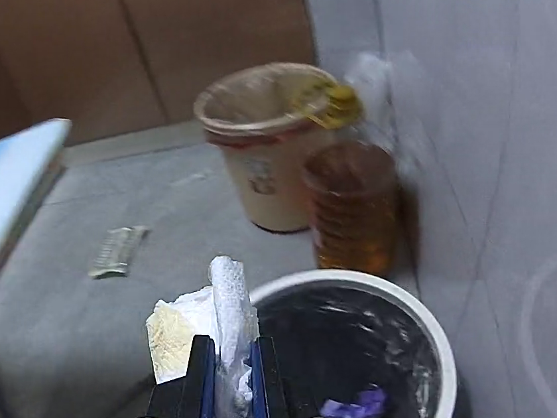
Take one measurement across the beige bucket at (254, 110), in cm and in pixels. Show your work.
Actual size ≈ 34.5 cm
Opposite edges: (253, 222), (267, 64)
Apparent size = √((267 - 253)² + (222 - 64)²) = 159 px
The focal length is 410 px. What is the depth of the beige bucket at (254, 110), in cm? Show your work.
Distance from the camera = focal length × actual size / apparent size = 410 × 34.5 / 159 = 89.0 cm
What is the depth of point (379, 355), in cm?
43.7
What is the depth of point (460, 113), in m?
0.346
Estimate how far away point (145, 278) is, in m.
0.876
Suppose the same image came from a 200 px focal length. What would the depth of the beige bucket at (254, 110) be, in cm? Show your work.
Distance from the camera = focal length × actual size / apparent size = 200 × 34.5 / 159 = 43.4 cm
